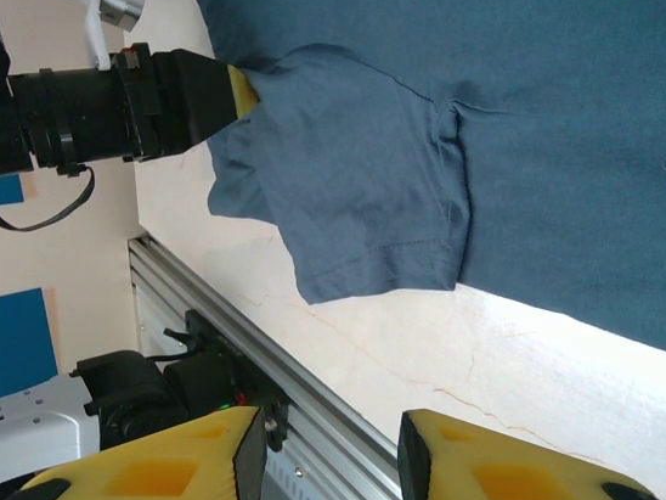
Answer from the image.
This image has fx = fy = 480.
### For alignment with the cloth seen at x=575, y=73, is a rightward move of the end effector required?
Yes

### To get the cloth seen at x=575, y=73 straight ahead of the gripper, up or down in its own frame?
Up

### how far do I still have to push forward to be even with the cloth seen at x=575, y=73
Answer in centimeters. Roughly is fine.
13 centimeters

